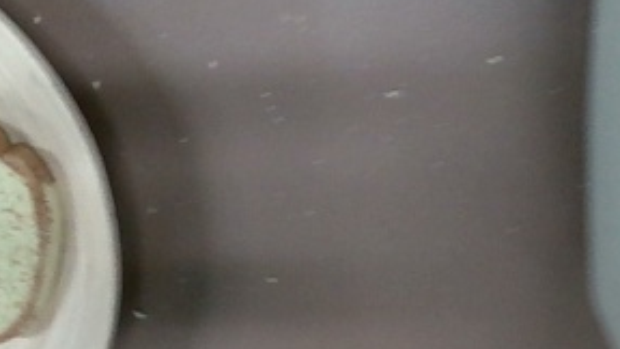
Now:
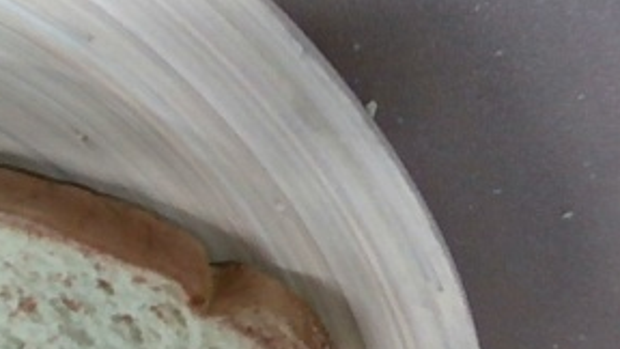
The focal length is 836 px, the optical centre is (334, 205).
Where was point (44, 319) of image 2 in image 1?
out of view
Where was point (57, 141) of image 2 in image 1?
out of view
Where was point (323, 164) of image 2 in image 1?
[42, 99]
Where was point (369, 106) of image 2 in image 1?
[92, 83]
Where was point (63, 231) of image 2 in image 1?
out of view
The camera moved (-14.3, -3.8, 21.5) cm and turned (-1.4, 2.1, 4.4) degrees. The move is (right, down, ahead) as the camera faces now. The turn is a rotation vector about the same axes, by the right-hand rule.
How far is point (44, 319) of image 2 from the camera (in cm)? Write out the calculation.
Match in image 1: out of view, so can't triangulate
Depth ≈ 15.6 cm
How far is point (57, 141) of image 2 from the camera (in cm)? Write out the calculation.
Match in image 1: out of view, so can't triangulate
Depth ≈ 16.6 cm
